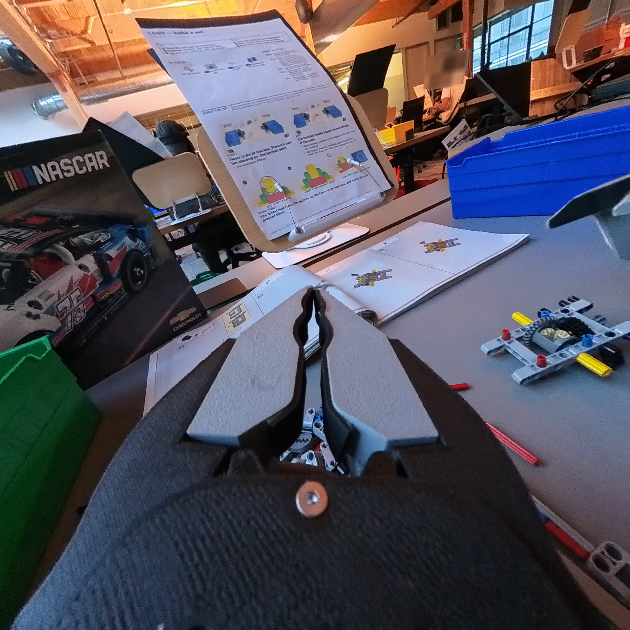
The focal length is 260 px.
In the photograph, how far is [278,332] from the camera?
3.88 inches

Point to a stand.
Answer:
(316,240)

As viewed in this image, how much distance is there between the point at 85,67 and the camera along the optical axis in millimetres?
4722

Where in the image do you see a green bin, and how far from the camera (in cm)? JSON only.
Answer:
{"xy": [34, 426], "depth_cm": 20.9}

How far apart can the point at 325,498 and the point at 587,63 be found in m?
4.143

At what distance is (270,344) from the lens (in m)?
0.093

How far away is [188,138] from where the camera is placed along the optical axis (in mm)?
1675

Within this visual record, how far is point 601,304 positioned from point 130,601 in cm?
34.9

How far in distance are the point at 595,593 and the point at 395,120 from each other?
5.943m

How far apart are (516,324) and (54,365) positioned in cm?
43.2

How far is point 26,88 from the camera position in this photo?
4.580 m

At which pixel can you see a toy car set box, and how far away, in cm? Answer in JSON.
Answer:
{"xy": [68, 238], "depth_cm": 30.6}

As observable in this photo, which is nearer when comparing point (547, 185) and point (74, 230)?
point (74, 230)

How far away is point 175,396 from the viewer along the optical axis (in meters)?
0.074

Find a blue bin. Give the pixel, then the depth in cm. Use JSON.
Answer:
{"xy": [545, 163], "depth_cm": 37.1}

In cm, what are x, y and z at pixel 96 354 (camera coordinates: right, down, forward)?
(-28.8, 5.2, 34.8)

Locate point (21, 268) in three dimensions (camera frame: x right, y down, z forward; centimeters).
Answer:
(-31.9, -5.1, 28.8)

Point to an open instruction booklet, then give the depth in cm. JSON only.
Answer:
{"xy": [426, 265], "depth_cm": 36.8}

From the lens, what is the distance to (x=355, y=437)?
6.8 centimetres

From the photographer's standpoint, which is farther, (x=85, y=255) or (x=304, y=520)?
(x=85, y=255)

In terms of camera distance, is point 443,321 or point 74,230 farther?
point 74,230

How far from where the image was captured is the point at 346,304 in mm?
297
